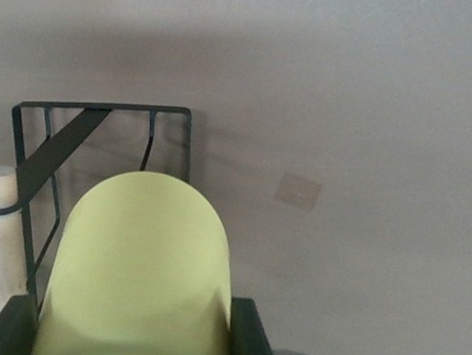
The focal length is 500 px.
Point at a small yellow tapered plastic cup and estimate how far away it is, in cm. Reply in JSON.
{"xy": [133, 312], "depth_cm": 13.0}
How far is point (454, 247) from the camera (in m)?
0.360
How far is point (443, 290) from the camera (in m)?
0.371
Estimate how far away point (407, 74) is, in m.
0.329
